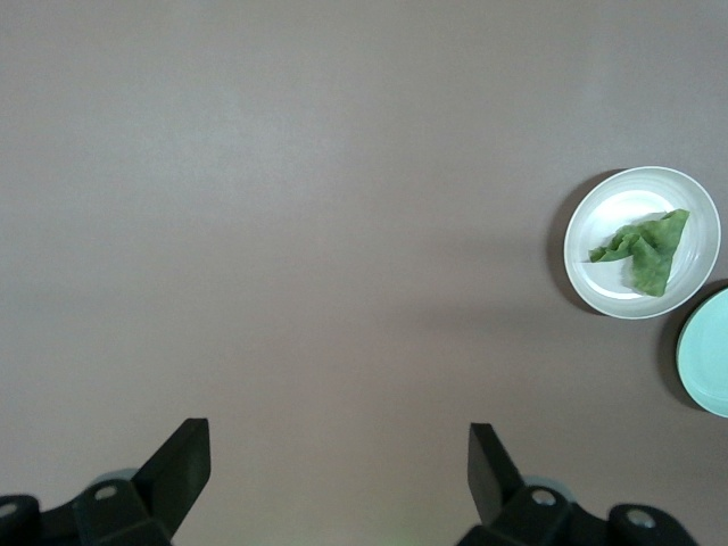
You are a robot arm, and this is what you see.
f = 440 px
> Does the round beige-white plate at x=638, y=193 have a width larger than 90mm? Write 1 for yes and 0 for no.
1
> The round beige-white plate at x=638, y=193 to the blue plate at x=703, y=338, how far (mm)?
225mm
